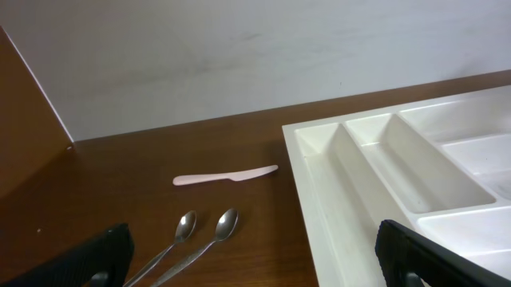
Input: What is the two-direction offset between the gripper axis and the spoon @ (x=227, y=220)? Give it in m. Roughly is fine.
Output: 0.03 m left and 0.15 m down
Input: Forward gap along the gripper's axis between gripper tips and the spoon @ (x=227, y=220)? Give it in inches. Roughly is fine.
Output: 7 in
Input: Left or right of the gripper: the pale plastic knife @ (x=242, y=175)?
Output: left
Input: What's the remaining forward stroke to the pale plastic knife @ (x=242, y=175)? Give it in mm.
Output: 276 mm
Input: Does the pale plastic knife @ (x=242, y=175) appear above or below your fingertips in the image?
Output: above
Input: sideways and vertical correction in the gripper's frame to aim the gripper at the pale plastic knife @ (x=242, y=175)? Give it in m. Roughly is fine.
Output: 0.02 m left and 0.15 m down
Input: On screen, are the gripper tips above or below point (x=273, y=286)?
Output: above
